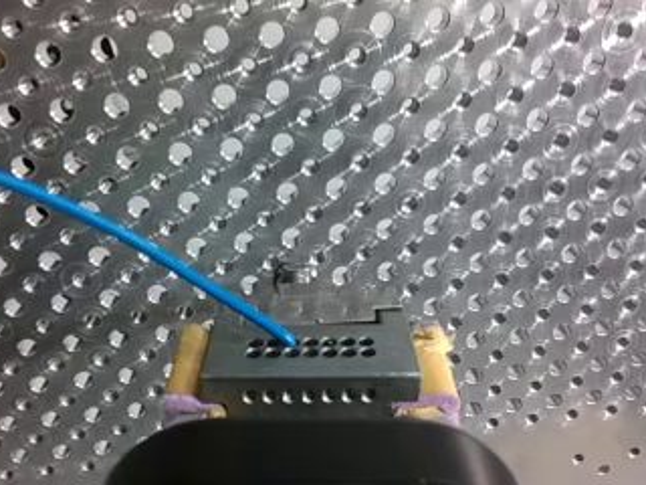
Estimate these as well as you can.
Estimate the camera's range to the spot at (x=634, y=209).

0.262 meters

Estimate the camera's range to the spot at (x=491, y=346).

0.283 meters

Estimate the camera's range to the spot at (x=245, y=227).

0.248 meters

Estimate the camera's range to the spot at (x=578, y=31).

0.231 meters

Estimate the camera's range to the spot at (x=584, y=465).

0.319 meters

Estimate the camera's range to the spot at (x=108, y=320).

0.258 meters

